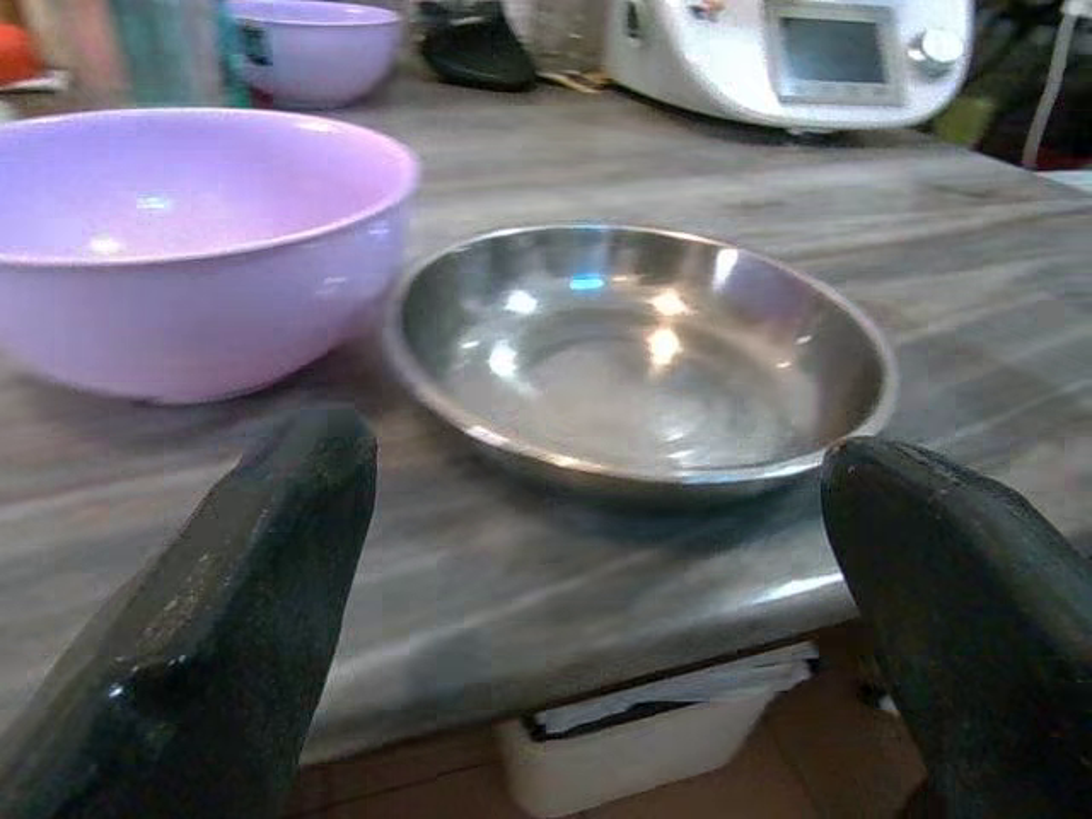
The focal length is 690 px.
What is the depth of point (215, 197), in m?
0.251
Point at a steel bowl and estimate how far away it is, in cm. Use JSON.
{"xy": [640, 350], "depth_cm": 24.9}
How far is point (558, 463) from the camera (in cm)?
16.6
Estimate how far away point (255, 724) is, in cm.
6.5
